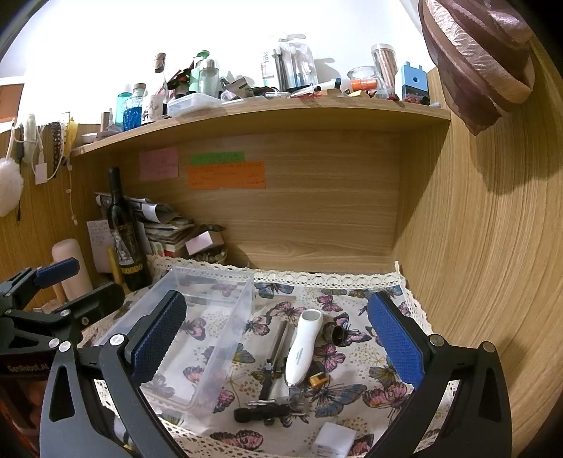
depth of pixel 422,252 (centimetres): 32.1
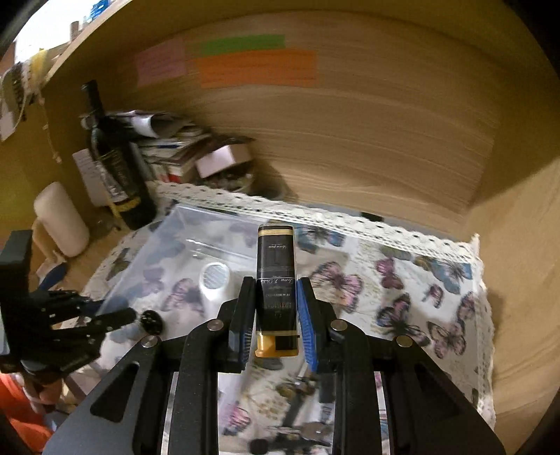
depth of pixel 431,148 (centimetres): 25.8
